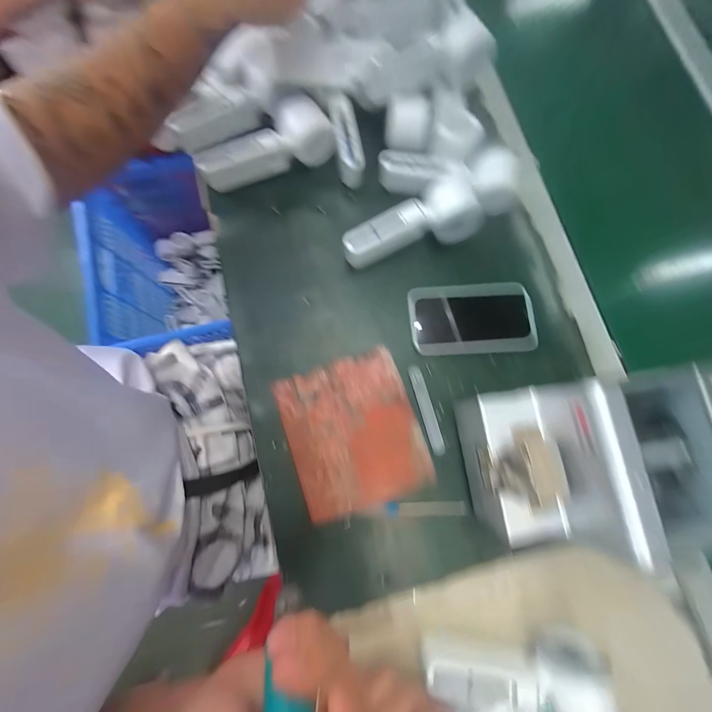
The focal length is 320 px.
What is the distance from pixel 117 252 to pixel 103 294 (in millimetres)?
150

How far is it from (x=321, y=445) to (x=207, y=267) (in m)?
0.975

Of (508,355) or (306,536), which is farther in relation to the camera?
(508,355)

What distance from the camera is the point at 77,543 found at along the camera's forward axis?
0.252 m

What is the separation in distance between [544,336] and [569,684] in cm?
32.8

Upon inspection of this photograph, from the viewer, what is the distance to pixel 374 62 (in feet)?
1.195

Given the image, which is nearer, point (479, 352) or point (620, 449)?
point (620, 449)

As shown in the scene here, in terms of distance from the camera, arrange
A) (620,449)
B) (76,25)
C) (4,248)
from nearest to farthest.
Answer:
1. (620,449)
2. (4,248)
3. (76,25)

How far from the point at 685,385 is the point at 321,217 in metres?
0.392

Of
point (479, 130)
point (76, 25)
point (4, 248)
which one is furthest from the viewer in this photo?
point (76, 25)

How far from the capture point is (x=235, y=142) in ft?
1.210

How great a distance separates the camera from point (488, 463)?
0.291 metres

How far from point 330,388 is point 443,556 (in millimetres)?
216

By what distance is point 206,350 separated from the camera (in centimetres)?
55.6

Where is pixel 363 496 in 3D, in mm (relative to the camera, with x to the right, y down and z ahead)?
(7, 137, 311)

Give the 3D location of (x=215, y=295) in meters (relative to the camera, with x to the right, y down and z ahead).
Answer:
(-0.457, -0.196, 1.034)

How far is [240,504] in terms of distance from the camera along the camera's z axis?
47.9cm

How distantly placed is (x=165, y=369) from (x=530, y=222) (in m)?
0.546

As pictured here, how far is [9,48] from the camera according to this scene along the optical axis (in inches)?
22.44

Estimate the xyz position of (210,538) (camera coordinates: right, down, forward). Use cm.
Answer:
(-19.9, 25.1, 43.6)

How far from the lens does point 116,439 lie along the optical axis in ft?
1.031

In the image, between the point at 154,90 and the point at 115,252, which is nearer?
the point at 154,90

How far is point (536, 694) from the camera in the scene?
10.96 inches
